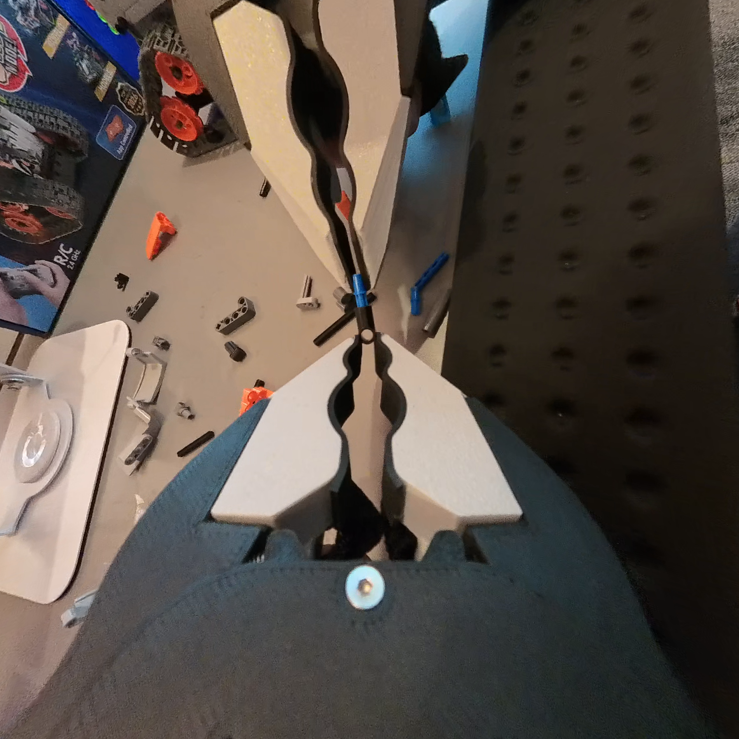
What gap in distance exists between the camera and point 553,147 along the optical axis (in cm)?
14.6

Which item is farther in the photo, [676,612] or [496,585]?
[676,612]

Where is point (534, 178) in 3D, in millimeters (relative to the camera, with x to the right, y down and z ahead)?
(77, -89, 146)

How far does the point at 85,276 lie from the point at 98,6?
23.1 centimetres

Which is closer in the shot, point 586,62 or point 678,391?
point 678,391

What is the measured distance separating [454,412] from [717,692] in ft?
0.338

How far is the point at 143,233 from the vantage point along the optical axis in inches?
12.62

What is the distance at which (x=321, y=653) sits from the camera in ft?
0.139

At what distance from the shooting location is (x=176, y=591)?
0.052 m

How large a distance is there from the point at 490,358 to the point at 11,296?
1.480ft

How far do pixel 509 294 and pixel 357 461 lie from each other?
0.109 m

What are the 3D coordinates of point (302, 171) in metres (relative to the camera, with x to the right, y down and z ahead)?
(-0.024, -0.073, 0.116)

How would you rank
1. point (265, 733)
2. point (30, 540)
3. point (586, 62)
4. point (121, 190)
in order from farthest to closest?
point (121, 190) → point (30, 540) → point (586, 62) → point (265, 733)

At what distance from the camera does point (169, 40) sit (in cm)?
23.4

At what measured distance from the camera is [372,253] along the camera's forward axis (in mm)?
124

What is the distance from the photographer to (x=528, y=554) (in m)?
0.057

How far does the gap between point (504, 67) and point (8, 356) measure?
1.840ft

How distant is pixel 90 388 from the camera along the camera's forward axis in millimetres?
277

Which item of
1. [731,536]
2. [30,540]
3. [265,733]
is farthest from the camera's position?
[30,540]

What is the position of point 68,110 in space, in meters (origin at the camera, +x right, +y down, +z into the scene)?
(-0.314, -0.270, 0.326)

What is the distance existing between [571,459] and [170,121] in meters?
0.420

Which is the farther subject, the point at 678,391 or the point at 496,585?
the point at 678,391

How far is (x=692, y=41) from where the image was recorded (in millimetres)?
134
